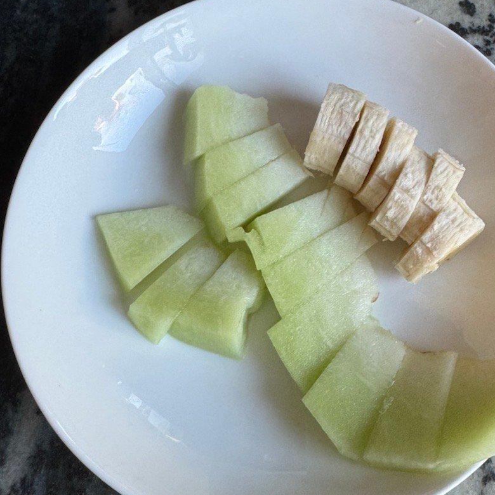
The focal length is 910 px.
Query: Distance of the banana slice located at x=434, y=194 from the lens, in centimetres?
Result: 31.8 centimetres
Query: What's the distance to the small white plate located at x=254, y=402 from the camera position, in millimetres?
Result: 303 millimetres
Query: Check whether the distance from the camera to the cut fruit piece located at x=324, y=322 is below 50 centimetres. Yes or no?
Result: yes
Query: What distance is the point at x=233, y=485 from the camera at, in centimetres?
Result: 28.5 centimetres
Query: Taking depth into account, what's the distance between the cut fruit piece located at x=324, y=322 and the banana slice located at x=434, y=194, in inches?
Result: 2.3 inches
